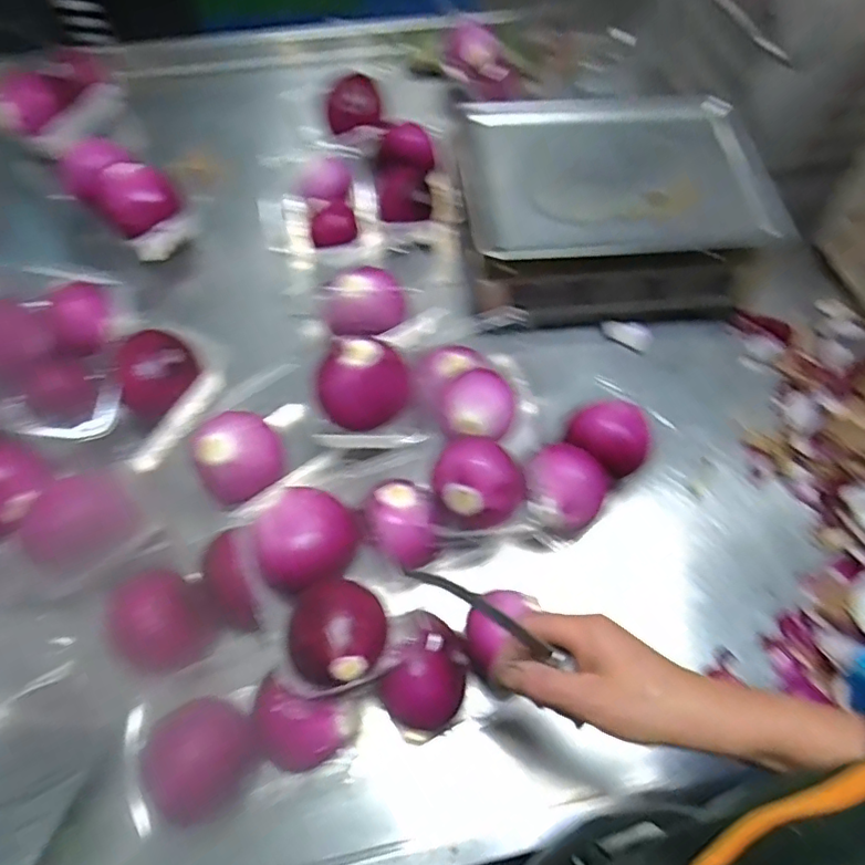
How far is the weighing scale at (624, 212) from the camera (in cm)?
75.8
